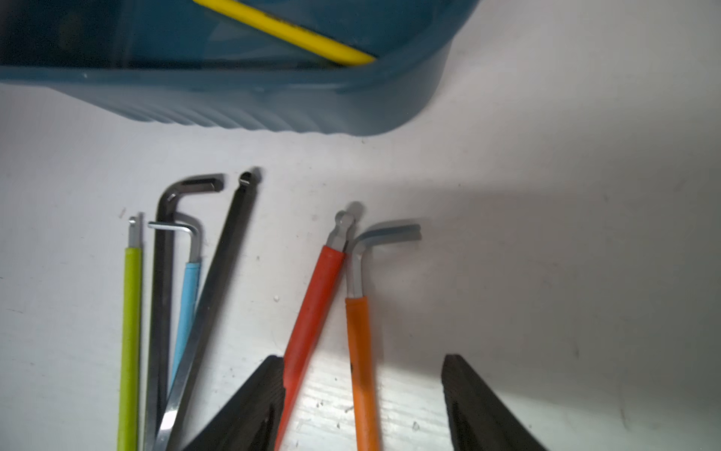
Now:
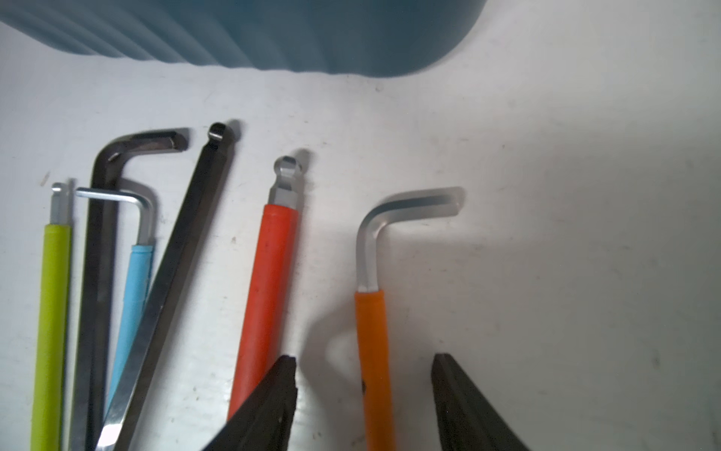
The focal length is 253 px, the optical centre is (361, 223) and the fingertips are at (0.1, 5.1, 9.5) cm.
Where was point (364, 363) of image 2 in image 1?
[352, 350]
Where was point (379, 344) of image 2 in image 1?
[365, 336]
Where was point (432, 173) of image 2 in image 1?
[404, 207]
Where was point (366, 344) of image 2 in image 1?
[354, 336]
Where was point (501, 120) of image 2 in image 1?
[456, 168]
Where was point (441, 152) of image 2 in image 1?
[411, 190]
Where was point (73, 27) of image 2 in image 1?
[138, 108]
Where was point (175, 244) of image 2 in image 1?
[217, 263]
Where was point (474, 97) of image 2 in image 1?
[435, 150]
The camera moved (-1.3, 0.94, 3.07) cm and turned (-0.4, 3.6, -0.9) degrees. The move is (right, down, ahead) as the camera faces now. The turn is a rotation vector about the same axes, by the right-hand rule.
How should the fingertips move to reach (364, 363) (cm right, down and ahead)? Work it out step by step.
In image 1: (352, 350)
Lens distortion: small
Without the rotation = (352, 350) rotated by (0.4, -3.6, 0.9) degrees = (334, 348)
Parallax in x = 334 - 364 = -30 px
Pixels from centre = 334 - 361 = -27 px
Depth = (focal length × move right - pixels from centre × move ahead) / parallax = (253 × (-1.3) - (-27) × 3.07) / (-30) = (-328.9 - (-82.89)) / (-30) = -246.01 / (-30) = 8.2 cm
Right of the camera ≈ 0.1 cm
Down from the camera ≈ 4.3 cm
Offset = (right, down, depth) - fingertips = (0.1, 4.3, 8.2) - (0.1, 5.1, 9.5) = (0.0, -0.8, -1.3) cm
If I closed now, would that point be between the fingertips? maybe
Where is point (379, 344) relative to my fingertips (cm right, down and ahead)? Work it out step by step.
In image 1: (365, 336)
Lens distortion: small
Without the rotation = (365, 336) rotated by (0.4, -3.6, 0.9) degrees = (347, 334)
Parallax in x = 347 - 379 = -32 px
Pixels from centre = 347 - 361 = -14 px
Depth = (focal length × move right - pixels from centre × move ahead) / parallax = (253 × (-1.3) - (-14) × 3.07) / (-32) = (-328.9 - (-42.98)) / (-32) = -285.92 / (-32) = 8.9 cm
Right of the camera ≈ 0.6 cm
Down from the camera ≈ 4.0 cm
Offset = (right, down, depth) - fingertips = (0.6, 4.0, 8.9) - (0.1, 5.1, 9.5) = (0.5, -1.1, -0.6) cm
If I closed now, would that point be between the fingertips? maybe
